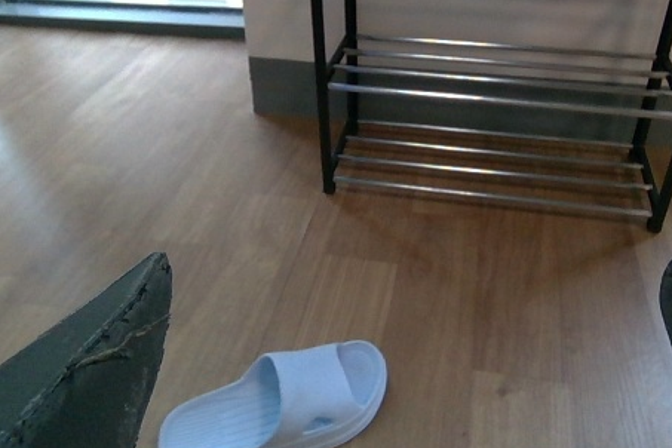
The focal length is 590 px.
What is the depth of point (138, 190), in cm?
97.5
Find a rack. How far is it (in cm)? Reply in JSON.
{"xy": [583, 174], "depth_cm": 100.5}
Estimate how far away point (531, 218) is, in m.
0.91
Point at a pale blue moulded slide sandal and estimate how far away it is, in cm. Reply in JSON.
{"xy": [300, 404], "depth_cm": 60.4}
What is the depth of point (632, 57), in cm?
97.9
